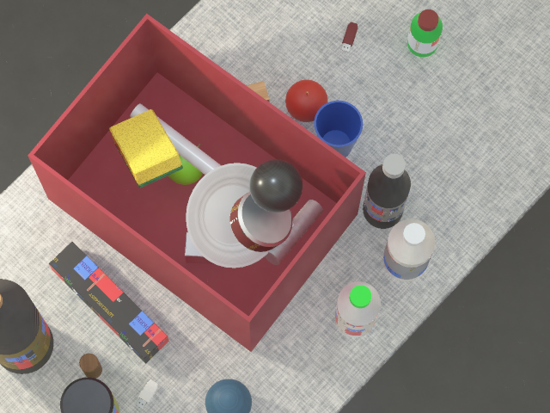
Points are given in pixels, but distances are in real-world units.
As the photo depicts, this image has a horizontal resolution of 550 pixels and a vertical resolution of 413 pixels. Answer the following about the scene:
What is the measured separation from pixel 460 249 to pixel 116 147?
0.534 meters

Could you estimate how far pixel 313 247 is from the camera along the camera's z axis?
2281 millimetres

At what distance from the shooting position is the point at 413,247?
7.617ft

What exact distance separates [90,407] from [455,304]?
1.047 meters

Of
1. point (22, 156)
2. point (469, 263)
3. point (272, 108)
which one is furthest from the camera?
point (22, 156)

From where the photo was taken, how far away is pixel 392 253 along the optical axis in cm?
234.7

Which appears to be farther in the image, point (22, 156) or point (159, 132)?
point (22, 156)

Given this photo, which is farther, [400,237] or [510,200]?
[510,200]

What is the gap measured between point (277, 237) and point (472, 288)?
923mm

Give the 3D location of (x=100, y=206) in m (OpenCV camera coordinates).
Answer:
(-0.236, 0.001, 2.247)

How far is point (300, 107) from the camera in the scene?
2462mm

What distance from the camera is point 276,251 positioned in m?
2.365

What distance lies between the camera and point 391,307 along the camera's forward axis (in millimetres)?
2437

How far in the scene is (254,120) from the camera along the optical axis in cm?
239.0

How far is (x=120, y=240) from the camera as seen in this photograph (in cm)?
235.0

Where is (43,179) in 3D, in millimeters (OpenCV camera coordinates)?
(-327, -38, 2351)

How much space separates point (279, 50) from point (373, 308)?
459 millimetres
